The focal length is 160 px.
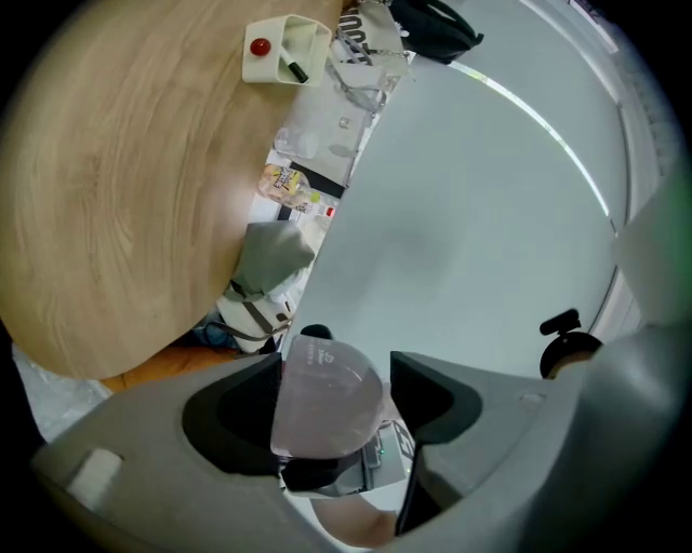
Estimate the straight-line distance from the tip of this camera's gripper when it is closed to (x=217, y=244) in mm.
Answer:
407

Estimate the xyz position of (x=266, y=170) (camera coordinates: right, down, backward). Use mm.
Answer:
(-229, -314, -415)

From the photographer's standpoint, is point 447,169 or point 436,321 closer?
point 447,169

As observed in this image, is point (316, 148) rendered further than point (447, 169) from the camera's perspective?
No

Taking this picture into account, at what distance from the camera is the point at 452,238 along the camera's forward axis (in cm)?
51.6

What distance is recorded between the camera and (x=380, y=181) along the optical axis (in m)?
0.517

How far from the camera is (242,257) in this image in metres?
0.430

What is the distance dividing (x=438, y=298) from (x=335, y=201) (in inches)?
20.97

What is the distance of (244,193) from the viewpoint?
350 millimetres

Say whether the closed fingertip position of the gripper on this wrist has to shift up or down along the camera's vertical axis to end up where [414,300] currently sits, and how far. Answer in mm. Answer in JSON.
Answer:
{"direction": "down", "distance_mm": 49}

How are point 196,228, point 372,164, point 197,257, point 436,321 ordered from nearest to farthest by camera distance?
point 196,228, point 197,257, point 372,164, point 436,321

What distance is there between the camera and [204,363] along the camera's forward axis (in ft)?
1.336

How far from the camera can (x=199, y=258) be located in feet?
0.972

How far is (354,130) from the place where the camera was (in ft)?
1.280

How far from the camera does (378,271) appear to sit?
58.1cm

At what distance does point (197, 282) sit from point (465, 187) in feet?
2.878

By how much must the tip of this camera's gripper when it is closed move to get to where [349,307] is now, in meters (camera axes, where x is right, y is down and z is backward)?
(0.020, 0.077, -0.516)

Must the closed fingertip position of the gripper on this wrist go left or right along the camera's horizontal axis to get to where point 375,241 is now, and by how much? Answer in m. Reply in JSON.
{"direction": "right", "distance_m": 0.108}

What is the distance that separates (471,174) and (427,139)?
20.8cm

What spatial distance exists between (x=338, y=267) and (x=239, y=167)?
1.422ft

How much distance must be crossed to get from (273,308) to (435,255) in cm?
64.2

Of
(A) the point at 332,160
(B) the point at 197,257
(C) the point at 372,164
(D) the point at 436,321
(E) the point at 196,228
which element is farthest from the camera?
(D) the point at 436,321

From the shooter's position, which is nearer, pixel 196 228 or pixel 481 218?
pixel 196 228

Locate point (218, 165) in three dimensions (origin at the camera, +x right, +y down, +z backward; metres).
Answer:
(-0.243, -0.213, -0.238)

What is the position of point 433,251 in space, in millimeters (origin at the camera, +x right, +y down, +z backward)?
(324, -82, -537)

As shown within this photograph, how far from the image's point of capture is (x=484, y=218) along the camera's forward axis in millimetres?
478

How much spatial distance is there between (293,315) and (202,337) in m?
0.366
